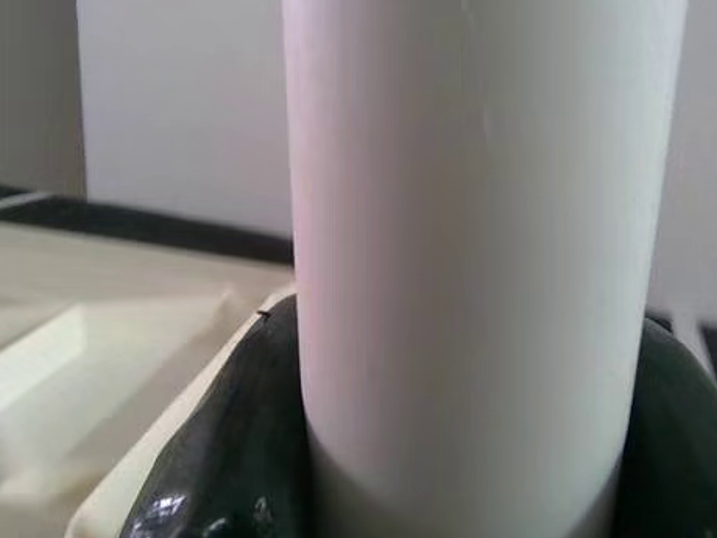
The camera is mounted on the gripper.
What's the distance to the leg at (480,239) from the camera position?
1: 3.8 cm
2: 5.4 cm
2: 5.4 cm
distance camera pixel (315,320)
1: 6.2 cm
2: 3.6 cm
1: 6.2 cm
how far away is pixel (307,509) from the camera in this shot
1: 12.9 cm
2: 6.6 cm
2: 6.6 cm
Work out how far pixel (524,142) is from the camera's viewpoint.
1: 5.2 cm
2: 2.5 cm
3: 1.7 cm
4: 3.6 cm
1: 5.2 cm
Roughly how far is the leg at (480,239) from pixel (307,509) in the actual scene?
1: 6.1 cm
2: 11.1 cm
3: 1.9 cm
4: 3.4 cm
4: 3.4 cm
